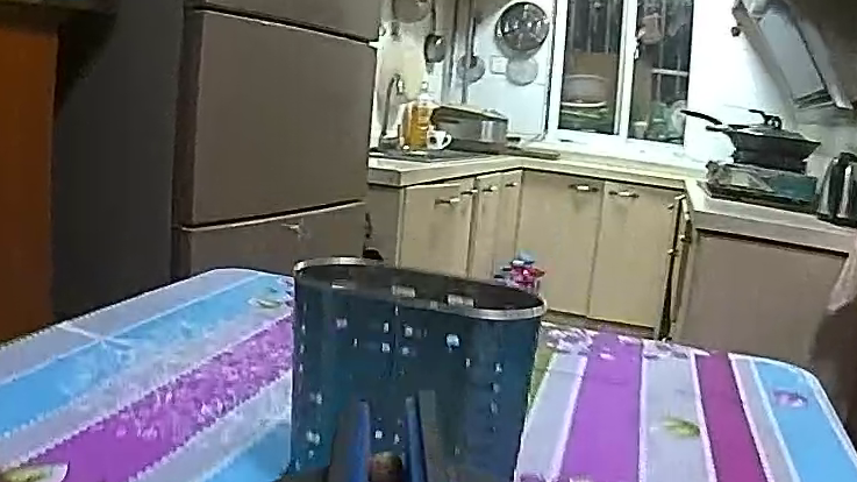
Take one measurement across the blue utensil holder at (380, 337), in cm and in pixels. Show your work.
Actual size ≈ 14.0 cm
Edge pixels: (295, 363), (531, 373)
Size in pixels = √((531 - 295)² + (373 - 363)²) = 236 px
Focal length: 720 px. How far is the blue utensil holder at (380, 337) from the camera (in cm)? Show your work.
Distance = focal length · actual size / size in pixels = 720 · 14.0 / 236 = 42.7 cm
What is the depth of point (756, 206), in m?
2.01
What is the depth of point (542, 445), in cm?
52.7
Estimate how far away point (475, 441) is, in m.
0.40
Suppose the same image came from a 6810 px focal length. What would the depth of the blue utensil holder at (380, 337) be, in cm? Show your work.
Distance = focal length · actual size / size in pixels = 6810 · 14.0 / 236 = 404.0 cm
